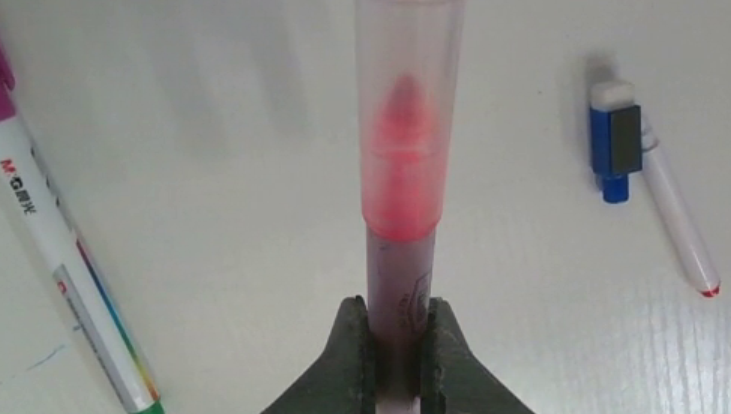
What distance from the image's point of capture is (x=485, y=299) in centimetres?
22.5

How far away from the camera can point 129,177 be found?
0.187m

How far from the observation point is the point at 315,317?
213mm

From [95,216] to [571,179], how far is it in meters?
0.151

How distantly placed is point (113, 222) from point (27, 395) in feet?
0.203

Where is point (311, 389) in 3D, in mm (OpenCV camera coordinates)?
(-7, 26, 90)

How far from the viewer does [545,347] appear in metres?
0.238

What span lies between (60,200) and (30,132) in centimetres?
2.0

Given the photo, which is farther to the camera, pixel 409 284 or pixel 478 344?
pixel 478 344

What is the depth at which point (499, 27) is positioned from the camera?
0.197 m

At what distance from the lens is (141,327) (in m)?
0.201

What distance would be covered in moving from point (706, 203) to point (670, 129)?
1.41 inches

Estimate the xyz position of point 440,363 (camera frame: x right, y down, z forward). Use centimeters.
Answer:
(1.2, 2.5, 9.9)

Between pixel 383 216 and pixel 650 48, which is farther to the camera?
pixel 650 48

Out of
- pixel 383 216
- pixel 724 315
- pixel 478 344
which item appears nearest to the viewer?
pixel 383 216

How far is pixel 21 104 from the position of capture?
176mm

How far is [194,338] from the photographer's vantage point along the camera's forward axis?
0.206 metres

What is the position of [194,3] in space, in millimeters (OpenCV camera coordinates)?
(-45, -54, 177)

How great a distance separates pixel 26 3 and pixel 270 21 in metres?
0.060

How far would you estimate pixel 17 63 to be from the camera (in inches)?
6.80

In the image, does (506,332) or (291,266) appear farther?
(506,332)

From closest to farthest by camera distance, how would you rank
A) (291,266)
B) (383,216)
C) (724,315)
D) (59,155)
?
1. (383,216)
2. (59,155)
3. (291,266)
4. (724,315)
